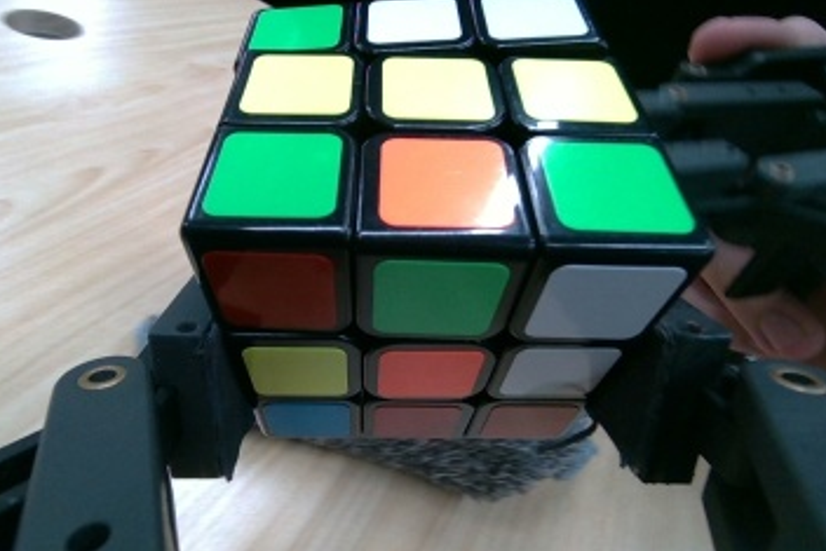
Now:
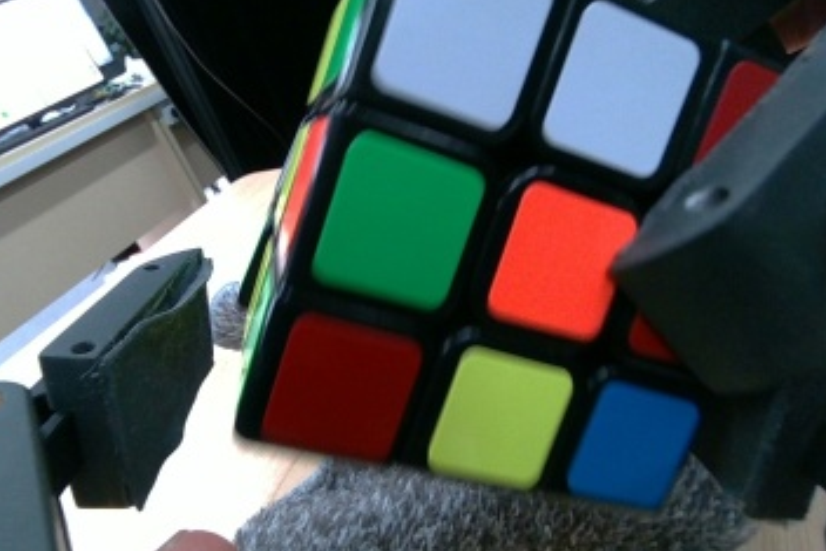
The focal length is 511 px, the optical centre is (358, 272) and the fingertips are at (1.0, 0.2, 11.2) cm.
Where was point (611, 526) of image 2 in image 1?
[477, 441]
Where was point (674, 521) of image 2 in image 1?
[518, 451]
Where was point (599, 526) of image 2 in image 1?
[461, 443]
